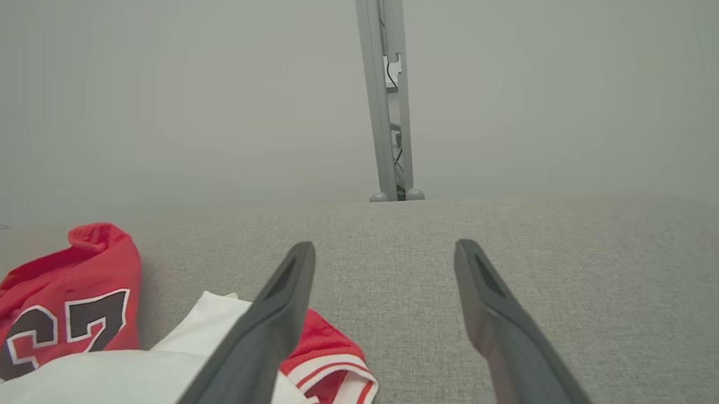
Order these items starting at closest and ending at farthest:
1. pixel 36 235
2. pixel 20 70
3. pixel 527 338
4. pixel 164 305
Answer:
pixel 527 338 < pixel 164 305 < pixel 36 235 < pixel 20 70

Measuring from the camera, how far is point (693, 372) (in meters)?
0.173

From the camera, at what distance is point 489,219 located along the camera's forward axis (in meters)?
0.351

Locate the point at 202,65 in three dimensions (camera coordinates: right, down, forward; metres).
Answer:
(-0.283, -0.245, 0.653)

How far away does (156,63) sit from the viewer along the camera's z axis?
659 millimetres

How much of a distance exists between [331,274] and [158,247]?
8.40 inches

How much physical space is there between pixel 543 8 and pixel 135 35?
693mm

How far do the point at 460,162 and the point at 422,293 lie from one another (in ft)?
1.550

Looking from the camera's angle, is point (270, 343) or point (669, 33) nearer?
point (270, 343)

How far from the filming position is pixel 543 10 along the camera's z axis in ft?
1.773

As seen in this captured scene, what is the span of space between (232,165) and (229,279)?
479 mm

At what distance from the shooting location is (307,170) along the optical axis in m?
0.724

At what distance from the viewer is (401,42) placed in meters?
0.600

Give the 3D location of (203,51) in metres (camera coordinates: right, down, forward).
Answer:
(-0.276, -0.266, 0.640)

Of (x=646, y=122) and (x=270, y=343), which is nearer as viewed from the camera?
(x=270, y=343)

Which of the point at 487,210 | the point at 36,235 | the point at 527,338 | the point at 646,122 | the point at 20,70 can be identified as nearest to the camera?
the point at 527,338

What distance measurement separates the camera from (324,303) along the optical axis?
0.262 m

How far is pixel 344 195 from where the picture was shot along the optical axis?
736 mm

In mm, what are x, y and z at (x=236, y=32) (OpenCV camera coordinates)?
(-209, -289, 619)

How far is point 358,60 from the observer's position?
24.24 inches

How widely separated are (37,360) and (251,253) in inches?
6.60

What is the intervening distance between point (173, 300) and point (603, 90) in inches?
27.46

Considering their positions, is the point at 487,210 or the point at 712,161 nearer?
the point at 487,210
